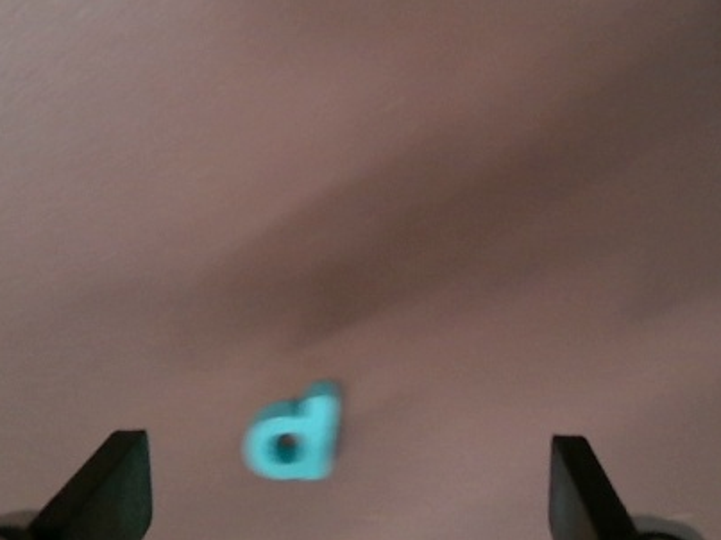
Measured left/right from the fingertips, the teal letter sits 23 mm left.
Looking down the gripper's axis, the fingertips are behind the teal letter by 52 mm.
